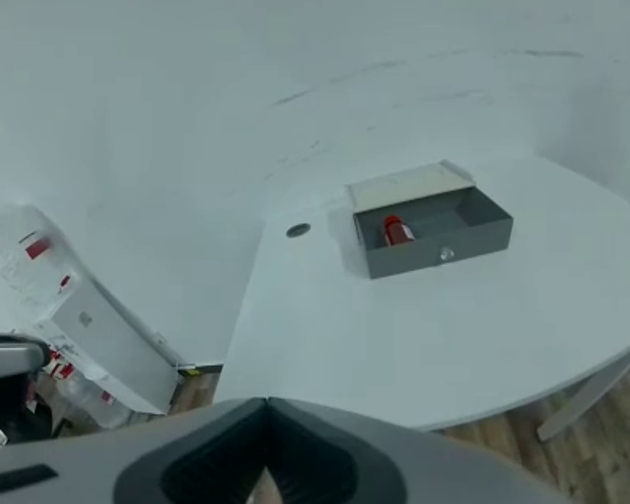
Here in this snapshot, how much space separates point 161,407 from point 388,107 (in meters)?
1.59

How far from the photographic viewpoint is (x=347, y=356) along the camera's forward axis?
274 millimetres

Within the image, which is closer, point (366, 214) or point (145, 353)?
point (366, 214)

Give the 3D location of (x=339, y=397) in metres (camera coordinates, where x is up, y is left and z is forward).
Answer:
(-0.155, -0.031, 0.231)

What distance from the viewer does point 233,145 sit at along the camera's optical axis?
59.2 centimetres

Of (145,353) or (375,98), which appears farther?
(145,353)

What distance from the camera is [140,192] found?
0.63 metres

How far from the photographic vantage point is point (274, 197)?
2.202 ft

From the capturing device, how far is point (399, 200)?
0.43 metres

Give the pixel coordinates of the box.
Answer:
[437,229]

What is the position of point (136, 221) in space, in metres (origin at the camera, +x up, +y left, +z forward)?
(0.124, 0.602, 0.674)

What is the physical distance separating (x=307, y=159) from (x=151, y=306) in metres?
0.89

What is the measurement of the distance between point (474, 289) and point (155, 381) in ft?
4.50

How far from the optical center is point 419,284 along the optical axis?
13.30 inches

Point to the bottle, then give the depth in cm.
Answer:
(394, 229), 40.6 cm

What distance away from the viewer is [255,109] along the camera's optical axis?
0.55 metres

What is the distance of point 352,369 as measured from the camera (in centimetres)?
25.7

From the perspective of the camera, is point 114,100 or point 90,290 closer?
point 114,100

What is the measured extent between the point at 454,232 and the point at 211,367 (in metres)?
1.27
